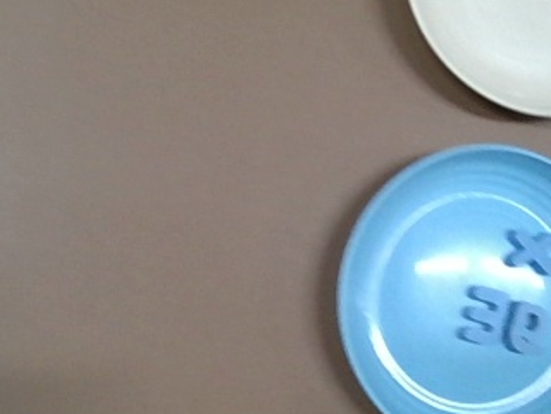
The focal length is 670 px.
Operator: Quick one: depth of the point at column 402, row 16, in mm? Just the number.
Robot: 448
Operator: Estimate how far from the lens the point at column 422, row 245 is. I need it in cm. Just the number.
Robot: 43.3
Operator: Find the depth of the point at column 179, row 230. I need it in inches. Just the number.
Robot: 16.4
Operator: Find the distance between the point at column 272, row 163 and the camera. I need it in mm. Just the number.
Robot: 427
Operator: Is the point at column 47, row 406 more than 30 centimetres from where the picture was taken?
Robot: yes
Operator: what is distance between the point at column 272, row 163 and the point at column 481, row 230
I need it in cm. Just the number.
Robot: 14.4
